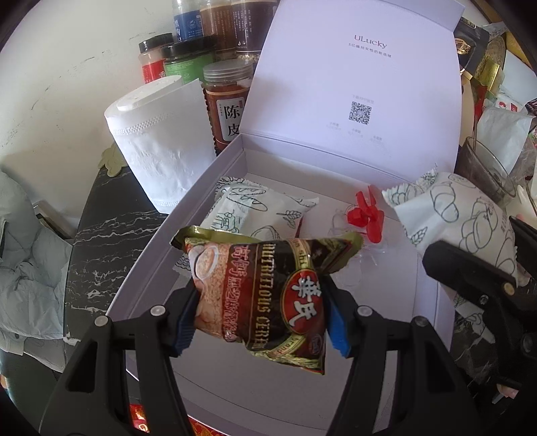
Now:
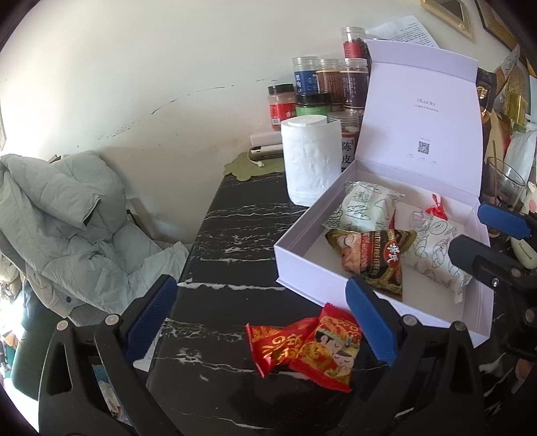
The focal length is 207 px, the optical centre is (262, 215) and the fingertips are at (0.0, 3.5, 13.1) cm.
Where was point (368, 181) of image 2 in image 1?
[258, 173]
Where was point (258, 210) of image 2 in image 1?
[118, 227]
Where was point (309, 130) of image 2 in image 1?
[133, 115]
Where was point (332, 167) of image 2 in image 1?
[192, 159]
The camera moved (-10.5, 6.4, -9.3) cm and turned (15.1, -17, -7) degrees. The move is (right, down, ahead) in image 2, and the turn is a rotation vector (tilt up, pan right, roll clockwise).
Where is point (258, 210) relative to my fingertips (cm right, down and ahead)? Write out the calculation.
Same point in image 1: (118, 227)
Lens distortion: too large to triangulate
Depth by eye ≈ 33.1 cm
Right of the camera ≈ -0.5 cm
Down from the camera ≈ -0.7 cm
From the fingertips = (right, down, depth) − fingertips = (-0.5, -0.7, 33.1) − (0.0, 3.5, 13.1) = (-0.5, -4.2, 20.0) cm
Between the fingers? no
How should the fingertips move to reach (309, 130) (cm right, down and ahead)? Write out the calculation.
Same point in image 1: (133, 115)
Lens distortion: too large to triangulate
Depth by eye ≈ 24.2 cm
Right of the camera ≈ 6.0 cm
Down from the camera ≈ -10.8 cm
From the fingertips = (right, down, depth) − fingertips = (6.0, -10.8, 24.2) − (0.0, 3.5, 13.1) = (6.0, -14.3, 11.1) cm
Between the fingers? no
